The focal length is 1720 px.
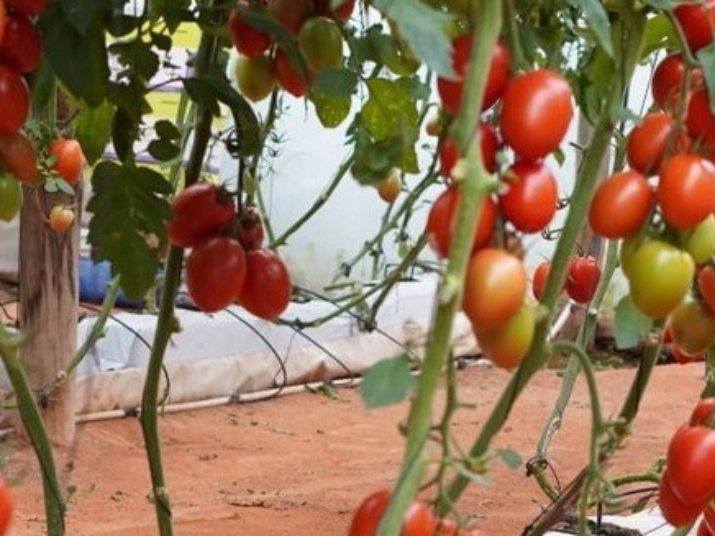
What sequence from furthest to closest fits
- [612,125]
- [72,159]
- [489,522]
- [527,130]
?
[489,522] → [72,159] → [612,125] → [527,130]

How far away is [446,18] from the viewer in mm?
1094

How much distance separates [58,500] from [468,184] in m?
0.75

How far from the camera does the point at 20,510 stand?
3998mm

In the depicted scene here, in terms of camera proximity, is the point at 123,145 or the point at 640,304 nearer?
the point at 640,304

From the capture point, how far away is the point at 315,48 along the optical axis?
149 cm

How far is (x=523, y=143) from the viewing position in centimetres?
118

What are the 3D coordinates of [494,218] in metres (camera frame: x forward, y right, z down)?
(1.19, 0.09, -0.03)

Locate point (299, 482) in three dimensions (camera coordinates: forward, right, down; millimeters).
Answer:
(4423, -150, 547)

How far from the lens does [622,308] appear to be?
4.56 feet

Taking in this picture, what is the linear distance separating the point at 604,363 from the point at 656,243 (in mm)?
5124

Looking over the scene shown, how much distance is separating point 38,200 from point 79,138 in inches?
83.0

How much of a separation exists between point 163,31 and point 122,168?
0.47ft

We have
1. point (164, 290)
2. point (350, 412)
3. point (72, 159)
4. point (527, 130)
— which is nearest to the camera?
point (527, 130)

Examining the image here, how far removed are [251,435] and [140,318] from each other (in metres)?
0.48

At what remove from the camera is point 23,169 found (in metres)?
1.33

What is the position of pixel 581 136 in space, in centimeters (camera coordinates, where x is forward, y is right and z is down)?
(656, 85, -50)

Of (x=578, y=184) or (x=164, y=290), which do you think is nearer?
(x=578, y=184)

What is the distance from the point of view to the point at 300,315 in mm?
5868

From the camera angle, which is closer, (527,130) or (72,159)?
(527,130)

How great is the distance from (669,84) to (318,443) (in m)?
3.52

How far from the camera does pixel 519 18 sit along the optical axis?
1475mm

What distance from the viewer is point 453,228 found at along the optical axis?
1151mm
